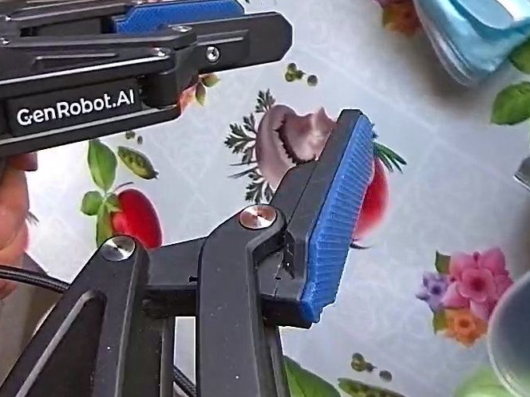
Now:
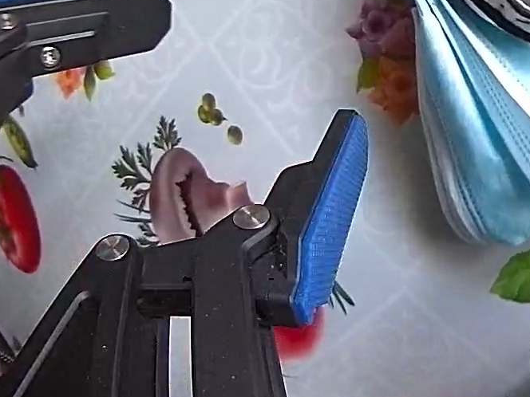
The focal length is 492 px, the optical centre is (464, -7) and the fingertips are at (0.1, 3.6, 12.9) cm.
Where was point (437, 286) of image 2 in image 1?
[456, 129]
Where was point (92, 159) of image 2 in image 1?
[207, 144]
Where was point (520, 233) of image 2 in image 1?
[491, 61]
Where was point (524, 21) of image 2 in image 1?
out of view
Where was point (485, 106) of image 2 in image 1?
out of view
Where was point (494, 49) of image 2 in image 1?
out of view
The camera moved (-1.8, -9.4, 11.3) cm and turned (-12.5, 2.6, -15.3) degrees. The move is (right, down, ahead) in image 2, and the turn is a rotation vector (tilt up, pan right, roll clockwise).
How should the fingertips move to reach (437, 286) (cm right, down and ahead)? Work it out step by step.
In image 1: (456, 129)
Lens distortion: too large to triangulate
Depth by eye ≈ 15.4 cm
Right of the camera ≈ -1.0 cm
Down from the camera ≈ 10.5 cm
Offset = (right, down, depth) - fingertips = (-1.0, 10.5, 15.4) - (0.1, 3.6, 12.9) = (-1.1, 6.9, 2.5) cm
Between the fingers? no
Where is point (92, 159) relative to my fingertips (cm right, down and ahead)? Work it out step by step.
In image 1: (207, 144)
Lens distortion: too large to triangulate
Depth by eye ≈ 18.1 cm
Right of the camera ≈ -18.3 cm
Down from the camera ≈ 8.2 cm
Offset = (right, down, depth) - fingertips = (-18.3, 8.2, 18.1) - (0.1, 3.6, 12.9) = (-18.4, 4.6, 5.2) cm
Between the fingers? no
